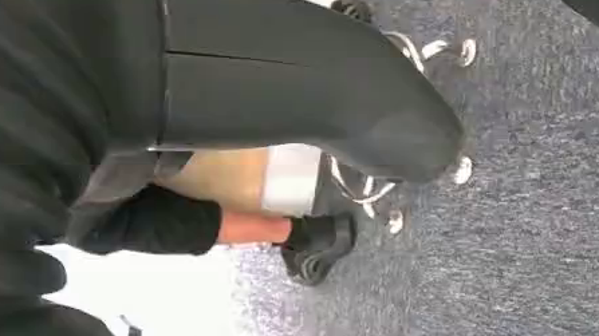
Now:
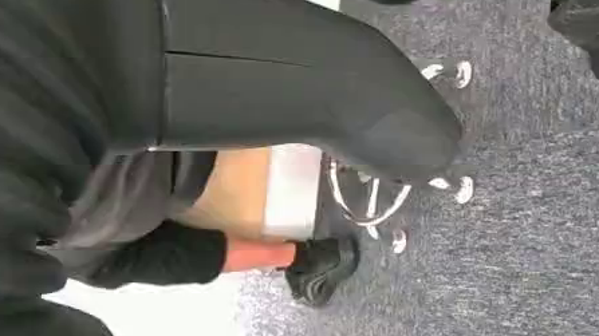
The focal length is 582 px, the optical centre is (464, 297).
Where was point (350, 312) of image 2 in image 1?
[344, 292]
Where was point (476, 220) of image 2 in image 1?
[473, 201]
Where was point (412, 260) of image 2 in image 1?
[407, 240]
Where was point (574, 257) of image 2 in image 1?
[569, 242]
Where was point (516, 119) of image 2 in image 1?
[518, 99]
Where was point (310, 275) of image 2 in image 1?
[305, 252]
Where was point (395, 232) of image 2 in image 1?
[392, 212]
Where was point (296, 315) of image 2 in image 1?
[292, 293]
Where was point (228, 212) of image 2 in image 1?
[224, 183]
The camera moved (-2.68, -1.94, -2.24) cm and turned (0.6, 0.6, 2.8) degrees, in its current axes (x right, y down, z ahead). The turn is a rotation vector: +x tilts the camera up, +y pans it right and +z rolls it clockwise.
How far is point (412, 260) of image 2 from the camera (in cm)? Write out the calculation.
In image 1: (407, 240)
Lens distortion: small
Corrected for the turn = (407, 240) rotated by (-0.6, -0.6, -2.8) degrees = (398, 249)
Parallax in x = 398 - 412 = -14 px
Pixels from centre = 398 - 464 = -66 px
Depth = (focal length × move right - pixels from centre × move ahead) / parallax = (582 × (-2.68) - (-66) × (-2.24)) / (-14) = (-1559.76 - 147.84) / (-14) = -1707.6 / (-14) = 122.0 cm
